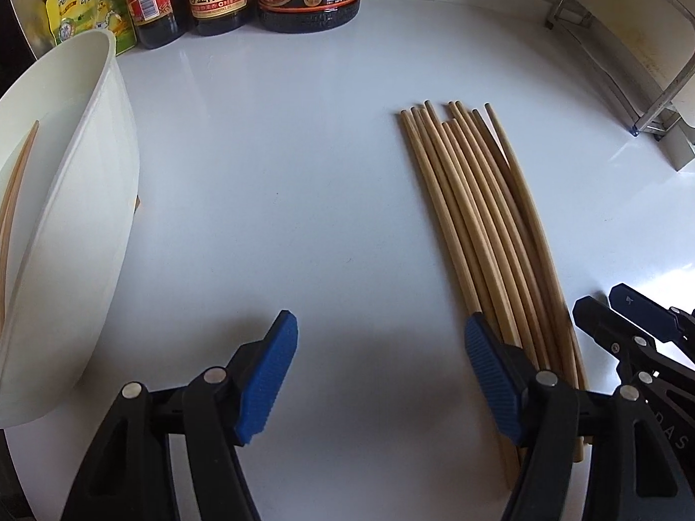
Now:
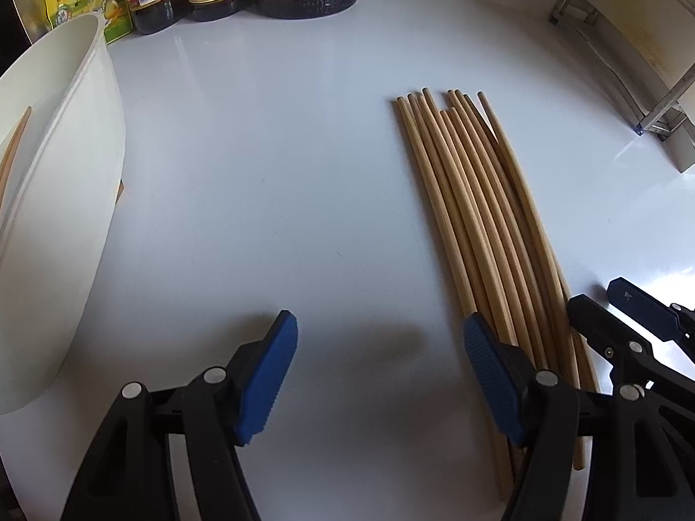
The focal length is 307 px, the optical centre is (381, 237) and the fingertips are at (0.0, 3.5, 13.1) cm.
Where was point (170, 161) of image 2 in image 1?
[183, 174]
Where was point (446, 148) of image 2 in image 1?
[448, 158]
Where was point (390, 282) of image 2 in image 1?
[397, 285]
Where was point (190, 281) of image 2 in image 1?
[206, 289]
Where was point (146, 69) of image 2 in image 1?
[153, 83]
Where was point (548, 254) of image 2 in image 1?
[547, 256]
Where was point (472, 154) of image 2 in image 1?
[473, 163]
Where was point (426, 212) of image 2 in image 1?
[430, 218]
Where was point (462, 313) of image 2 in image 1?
[466, 313]
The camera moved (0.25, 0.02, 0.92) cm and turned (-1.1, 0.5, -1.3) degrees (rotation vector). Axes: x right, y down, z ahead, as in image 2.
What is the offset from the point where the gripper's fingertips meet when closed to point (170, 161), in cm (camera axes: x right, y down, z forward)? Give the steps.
Same point in image 1: (183, 174)
Lens distortion: too large to triangulate
Estimated depth ≈ 14.3 cm
Right of the camera ≈ -12.2 cm
Down from the camera ≈ -4.4 cm
From the fingertips = (right, down, depth) − fingertips = (-12.2, -4.4, 14.3) − (0.0, 3.5, 13.1) = (-12.2, -7.9, 1.2) cm
Would the fingertips close on that exact spot? no
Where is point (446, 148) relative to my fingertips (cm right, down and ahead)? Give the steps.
Same point in image 1: (448, 158)
Lens distortion: small
Corrected for the turn = (448, 158) rotated by (1.1, -0.5, 1.3) degrees = (447, 153)
Shift in y = 153 − 148 = 5 px, too small to triangulate
Estimated depth ≈ 16.2 cm
Right of the camera ≈ 3.6 cm
Down from the camera ≈ -4.9 cm
From the fingertips = (right, down, depth) − fingertips = (3.6, -4.9, 16.2) − (0.0, 3.5, 13.1) = (3.6, -8.4, 3.1) cm
Would the fingertips close on that exact spot? no
